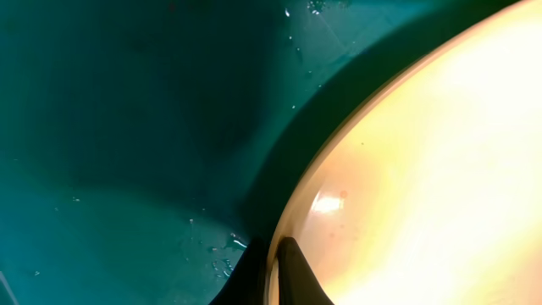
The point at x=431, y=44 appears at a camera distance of 3 in.
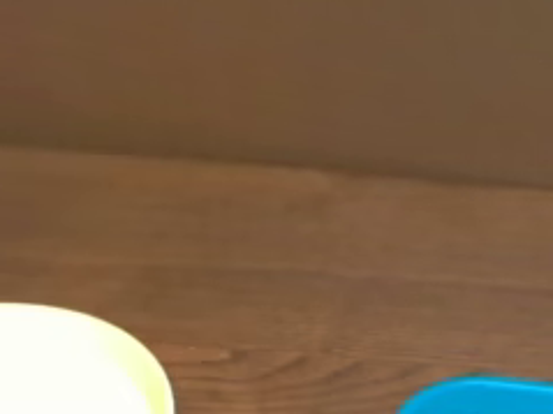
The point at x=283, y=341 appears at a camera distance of 16 in.
